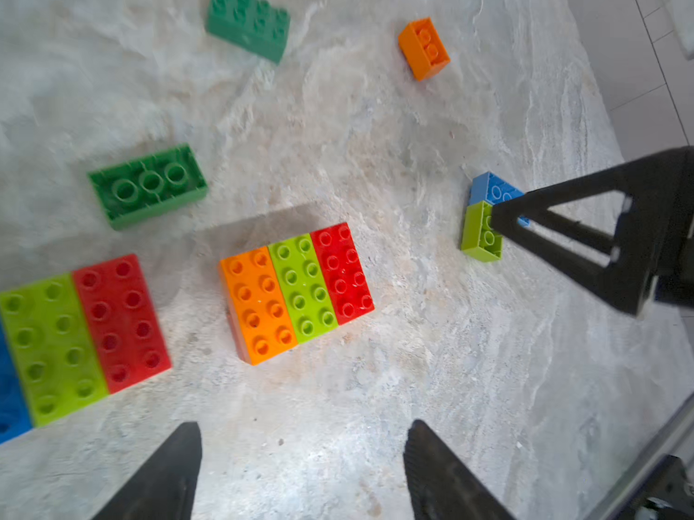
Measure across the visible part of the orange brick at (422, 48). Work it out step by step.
True size: about 4.0 cm
Endpoints: (405, 57), (440, 40)
Apparent size = sqrt((440 - 405)^2 + (57 - 40)^2) = 39 px
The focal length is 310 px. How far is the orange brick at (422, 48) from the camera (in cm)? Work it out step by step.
Depth = focal length * true size / apparent size = 310 * 4.0 / 39 = 31.8 cm
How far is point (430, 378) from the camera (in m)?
0.271
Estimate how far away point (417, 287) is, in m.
0.284
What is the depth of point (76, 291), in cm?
16.0
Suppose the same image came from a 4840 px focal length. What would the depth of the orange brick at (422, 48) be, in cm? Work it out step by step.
Depth = focal length * true size / apparent size = 4840 * 4.0 / 39 = 496.4 cm
